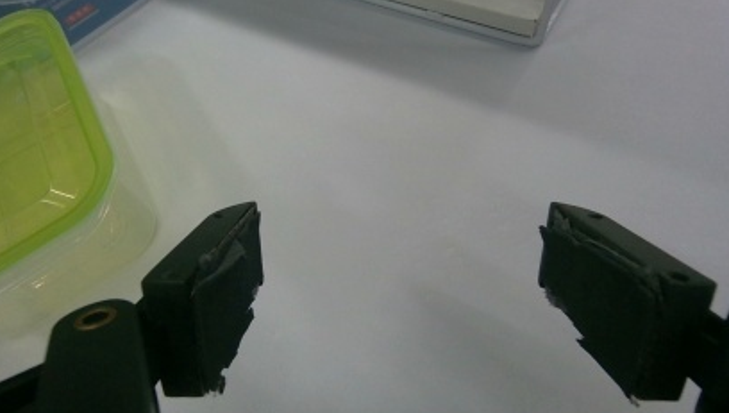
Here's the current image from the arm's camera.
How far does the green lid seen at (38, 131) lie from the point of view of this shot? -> 22.3 cm.
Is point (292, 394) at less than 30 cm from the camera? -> Yes.
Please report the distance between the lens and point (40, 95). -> 21.5 cm.
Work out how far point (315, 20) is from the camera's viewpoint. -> 23.7 cm.
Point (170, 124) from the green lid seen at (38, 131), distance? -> 8.0 cm.
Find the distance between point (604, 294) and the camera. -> 7.3 cm.
